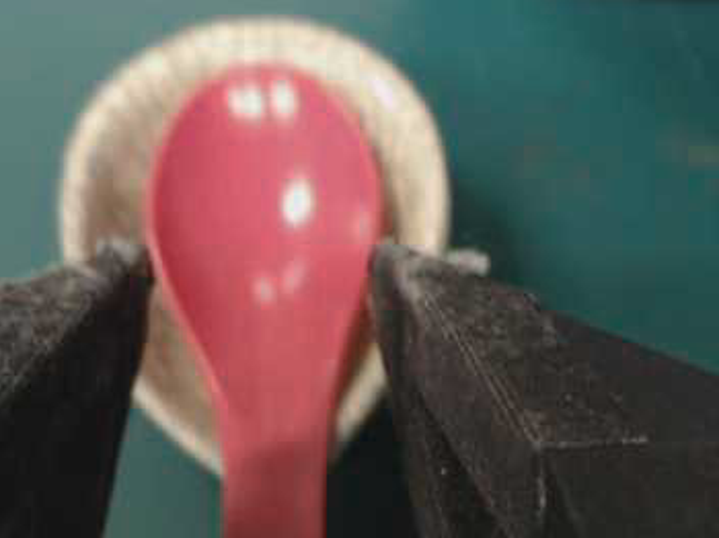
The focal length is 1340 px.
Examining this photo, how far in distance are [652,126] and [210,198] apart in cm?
9.1

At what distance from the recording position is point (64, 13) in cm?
28.4

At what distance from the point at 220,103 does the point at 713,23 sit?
0.361ft

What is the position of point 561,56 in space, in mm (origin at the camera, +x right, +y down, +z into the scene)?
(41, -43, 273)

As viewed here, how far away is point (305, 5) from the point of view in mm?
285

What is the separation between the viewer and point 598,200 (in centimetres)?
25.0

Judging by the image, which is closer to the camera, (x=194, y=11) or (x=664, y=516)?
(x=664, y=516)

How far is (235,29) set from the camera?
0.238 m

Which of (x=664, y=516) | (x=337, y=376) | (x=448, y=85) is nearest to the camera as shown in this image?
(x=664, y=516)

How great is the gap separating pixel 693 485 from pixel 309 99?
0.153 metres

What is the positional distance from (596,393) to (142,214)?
0.462 feet

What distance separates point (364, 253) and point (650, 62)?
0.291ft

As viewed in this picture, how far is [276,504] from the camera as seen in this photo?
0.183 m

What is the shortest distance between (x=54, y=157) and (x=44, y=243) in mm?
22

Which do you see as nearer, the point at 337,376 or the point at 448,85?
the point at 337,376

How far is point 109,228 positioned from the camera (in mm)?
224

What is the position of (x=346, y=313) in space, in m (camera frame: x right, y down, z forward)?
(-0.002, 0.007, 0.210)

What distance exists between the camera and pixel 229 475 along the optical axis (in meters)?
0.188

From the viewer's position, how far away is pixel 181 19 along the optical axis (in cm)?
28.3

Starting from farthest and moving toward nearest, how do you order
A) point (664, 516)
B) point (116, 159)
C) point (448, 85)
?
point (448, 85), point (116, 159), point (664, 516)

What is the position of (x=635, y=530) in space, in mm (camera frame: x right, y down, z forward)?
(17, 16, 81)

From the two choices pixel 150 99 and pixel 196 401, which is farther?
pixel 150 99

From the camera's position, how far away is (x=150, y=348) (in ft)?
0.700
